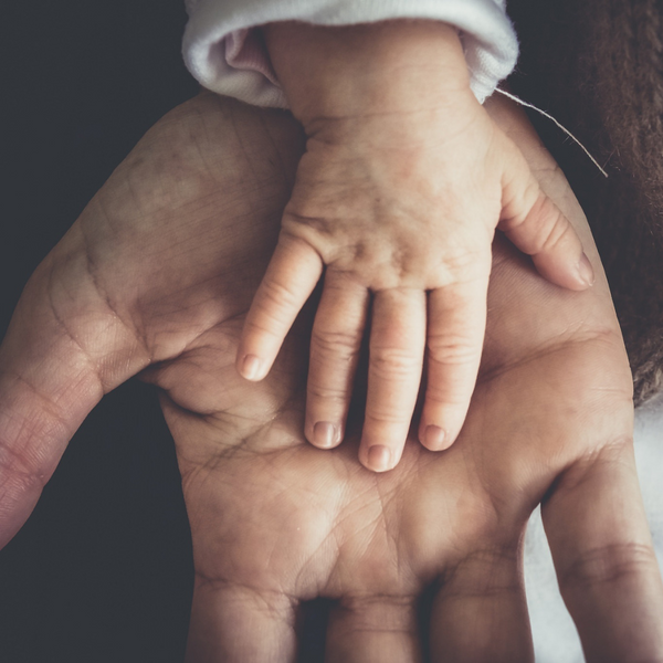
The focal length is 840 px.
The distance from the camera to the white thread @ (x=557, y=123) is 16.1 cm.
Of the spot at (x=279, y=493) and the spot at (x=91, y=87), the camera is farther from the spot at (x=91, y=87).
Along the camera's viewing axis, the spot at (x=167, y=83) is 18.3 cm out.
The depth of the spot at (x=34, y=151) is 18.1 cm.
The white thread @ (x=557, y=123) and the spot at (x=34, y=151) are 10.9 cm apart.
